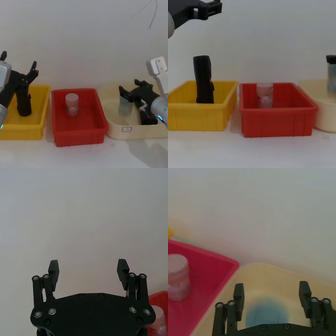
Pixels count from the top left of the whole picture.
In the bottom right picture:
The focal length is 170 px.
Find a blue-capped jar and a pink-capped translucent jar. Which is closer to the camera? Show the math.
Blue-capped jar: at (265, 312), depth ≈ 33.8 cm
Pink-capped translucent jar: at (173, 276), depth ≈ 28.1 cm
Comparison: 28.1 < 33.8
Closer: pink-capped translucent jar
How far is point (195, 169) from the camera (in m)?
0.345
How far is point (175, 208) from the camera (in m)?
0.424
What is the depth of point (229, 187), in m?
0.342
